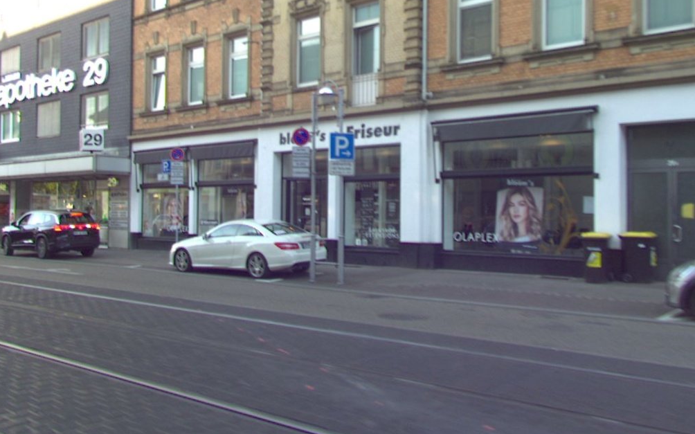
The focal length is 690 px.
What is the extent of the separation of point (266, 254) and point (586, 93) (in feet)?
26.9

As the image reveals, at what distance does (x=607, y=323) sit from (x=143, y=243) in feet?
63.7

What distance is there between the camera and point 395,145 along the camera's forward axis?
741 inches

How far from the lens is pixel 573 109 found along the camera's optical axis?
631 inches

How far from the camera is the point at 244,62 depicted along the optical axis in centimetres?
2328

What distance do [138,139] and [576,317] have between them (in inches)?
766

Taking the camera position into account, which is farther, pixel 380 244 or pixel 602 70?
pixel 380 244

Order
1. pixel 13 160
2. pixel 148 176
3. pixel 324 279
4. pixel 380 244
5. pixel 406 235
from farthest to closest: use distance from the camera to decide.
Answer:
1. pixel 13 160
2. pixel 148 176
3. pixel 380 244
4. pixel 406 235
5. pixel 324 279

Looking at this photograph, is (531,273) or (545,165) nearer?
(531,273)

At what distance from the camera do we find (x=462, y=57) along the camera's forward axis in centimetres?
1806

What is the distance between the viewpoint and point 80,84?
2931cm

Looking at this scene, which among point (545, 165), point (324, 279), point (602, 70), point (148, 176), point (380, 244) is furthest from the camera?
point (148, 176)

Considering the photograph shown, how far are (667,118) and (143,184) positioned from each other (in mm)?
19080

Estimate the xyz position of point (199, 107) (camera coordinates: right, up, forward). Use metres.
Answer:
(-5.28, 3.77, 24.24)

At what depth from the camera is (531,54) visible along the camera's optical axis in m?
16.7

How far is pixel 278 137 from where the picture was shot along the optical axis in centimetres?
2164

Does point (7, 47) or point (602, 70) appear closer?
point (602, 70)

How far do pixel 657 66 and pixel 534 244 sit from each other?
4.82 metres

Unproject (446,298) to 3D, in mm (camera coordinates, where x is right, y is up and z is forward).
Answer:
(1913, -1550, 13703)

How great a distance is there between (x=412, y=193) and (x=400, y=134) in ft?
5.25

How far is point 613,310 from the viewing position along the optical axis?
481 inches

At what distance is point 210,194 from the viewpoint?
1013 inches

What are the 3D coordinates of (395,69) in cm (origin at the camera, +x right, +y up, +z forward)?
(130, 393, 1890)
